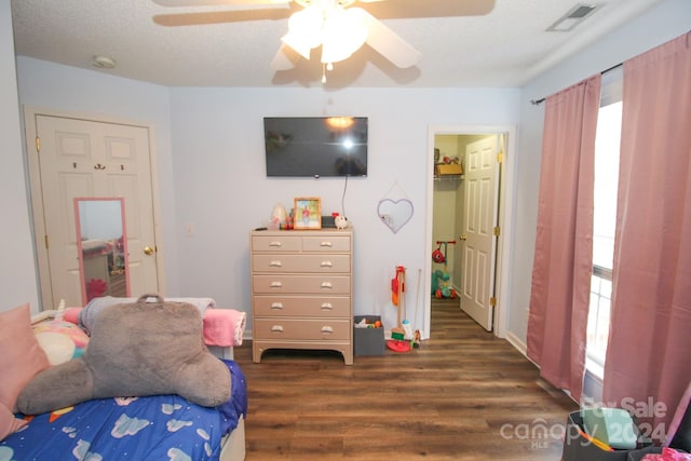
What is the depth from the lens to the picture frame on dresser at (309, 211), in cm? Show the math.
Opposite edges: (307, 197), (307, 229)
Physical size across the view ≈ 30.2 cm
Size in pixels = 229 − 197 = 32 px
Focal length ≈ 310 px
Depth = focal length × physical size ÷ size in pixels = 310 × 30.2 ÷ 32 = 292.6 cm
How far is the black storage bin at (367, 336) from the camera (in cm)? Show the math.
Opposite edges: (369, 315), (369, 356)
Physical size across the view ≈ 36.7 cm
Size in pixels = 356 − 315 = 41 px
Depth = focal length × physical size ÷ size in pixels = 310 × 36.7 ÷ 41 = 277.5 cm
